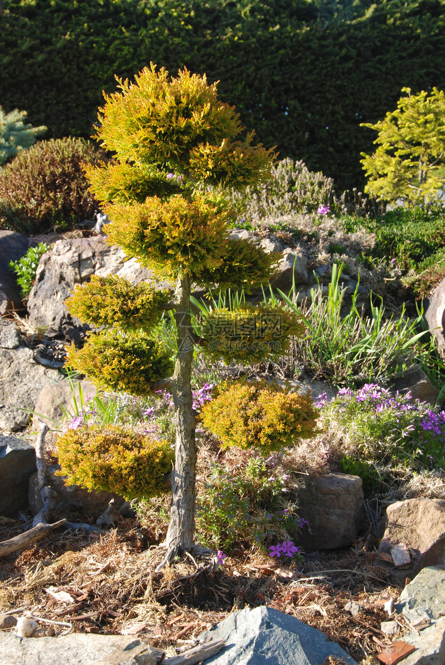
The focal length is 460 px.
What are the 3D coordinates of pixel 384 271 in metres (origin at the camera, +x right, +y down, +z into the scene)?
(2.04, -0.77, 5.86)

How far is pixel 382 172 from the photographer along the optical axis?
27.0ft

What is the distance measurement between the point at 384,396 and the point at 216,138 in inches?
103

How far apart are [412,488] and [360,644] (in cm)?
128

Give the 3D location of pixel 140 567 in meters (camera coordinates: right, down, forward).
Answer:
(-0.46, 1.32, 2.61)

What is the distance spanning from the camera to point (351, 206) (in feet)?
28.2

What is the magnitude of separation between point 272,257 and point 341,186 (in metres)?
8.30

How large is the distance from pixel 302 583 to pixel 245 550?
447 mm

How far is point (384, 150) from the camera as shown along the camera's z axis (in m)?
8.24

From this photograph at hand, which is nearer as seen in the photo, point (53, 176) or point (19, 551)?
point (19, 551)

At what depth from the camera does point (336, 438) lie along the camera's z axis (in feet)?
11.5

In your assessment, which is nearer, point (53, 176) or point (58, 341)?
point (58, 341)

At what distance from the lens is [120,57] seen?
8922 mm

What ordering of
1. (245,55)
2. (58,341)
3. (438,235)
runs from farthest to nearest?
1. (245,55)
2. (438,235)
3. (58,341)

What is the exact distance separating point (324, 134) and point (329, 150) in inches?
13.9

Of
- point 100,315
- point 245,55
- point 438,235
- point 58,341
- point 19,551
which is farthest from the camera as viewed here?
point 245,55

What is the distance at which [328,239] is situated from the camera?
5.83 m

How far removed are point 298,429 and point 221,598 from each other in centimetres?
109

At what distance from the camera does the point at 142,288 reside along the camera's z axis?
2455 millimetres

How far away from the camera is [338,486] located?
10.2ft

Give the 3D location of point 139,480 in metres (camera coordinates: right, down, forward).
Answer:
(-0.45, 0.81, 2.55)

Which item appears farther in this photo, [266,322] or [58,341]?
[58,341]

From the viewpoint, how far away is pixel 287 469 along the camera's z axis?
3.20 meters
